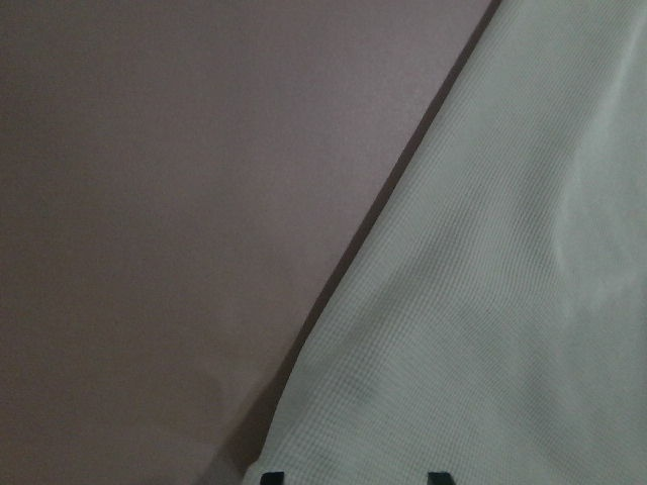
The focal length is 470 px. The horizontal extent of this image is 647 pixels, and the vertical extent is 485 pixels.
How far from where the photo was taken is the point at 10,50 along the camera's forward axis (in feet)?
0.48

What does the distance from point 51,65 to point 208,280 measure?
0.288ft

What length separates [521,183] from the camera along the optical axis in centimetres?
24.6

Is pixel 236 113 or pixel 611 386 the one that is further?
pixel 611 386

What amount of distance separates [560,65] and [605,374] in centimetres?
17.9

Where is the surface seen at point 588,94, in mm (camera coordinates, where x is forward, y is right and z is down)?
(274, 155, -88)

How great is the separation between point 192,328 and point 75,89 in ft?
0.30

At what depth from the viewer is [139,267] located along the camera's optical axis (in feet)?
0.53

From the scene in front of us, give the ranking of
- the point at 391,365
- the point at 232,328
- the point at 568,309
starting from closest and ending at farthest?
1. the point at 232,328
2. the point at 391,365
3. the point at 568,309

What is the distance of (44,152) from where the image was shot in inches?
5.94

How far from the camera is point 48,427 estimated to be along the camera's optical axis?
5.86 inches

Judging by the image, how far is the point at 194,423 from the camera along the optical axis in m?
0.17

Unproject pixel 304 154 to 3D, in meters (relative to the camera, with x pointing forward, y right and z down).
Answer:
(0.192, -0.008, -0.037)

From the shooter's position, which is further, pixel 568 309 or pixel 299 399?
pixel 568 309

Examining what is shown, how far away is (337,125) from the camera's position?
19.9 cm

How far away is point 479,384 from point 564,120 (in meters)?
0.15

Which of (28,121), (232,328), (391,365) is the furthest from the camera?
(391,365)

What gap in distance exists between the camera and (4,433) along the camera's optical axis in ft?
0.47

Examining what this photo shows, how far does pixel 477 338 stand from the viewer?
230 millimetres

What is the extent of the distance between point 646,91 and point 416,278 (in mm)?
215

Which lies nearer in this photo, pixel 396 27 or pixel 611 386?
pixel 396 27

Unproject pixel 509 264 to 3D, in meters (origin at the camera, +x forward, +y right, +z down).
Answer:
(0.241, 0.095, 0.010)

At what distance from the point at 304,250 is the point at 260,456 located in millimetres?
81
